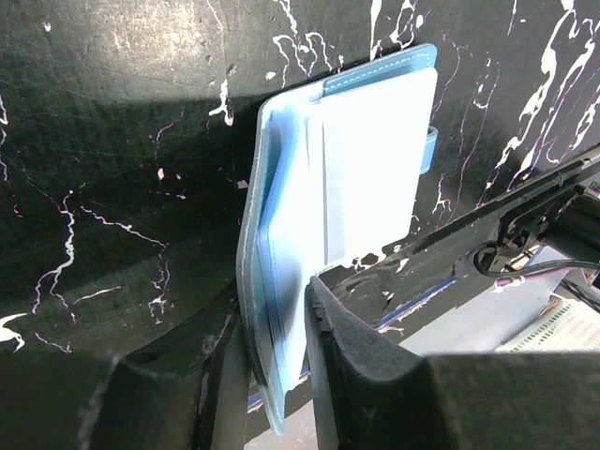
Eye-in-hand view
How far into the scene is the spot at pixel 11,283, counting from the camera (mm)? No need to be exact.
125
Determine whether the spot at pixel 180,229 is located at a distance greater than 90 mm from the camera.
yes
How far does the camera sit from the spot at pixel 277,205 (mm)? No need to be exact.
123
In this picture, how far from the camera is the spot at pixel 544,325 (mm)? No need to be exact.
751
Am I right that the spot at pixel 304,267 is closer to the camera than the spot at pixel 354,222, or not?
yes
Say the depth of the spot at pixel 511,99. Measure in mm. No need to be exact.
247
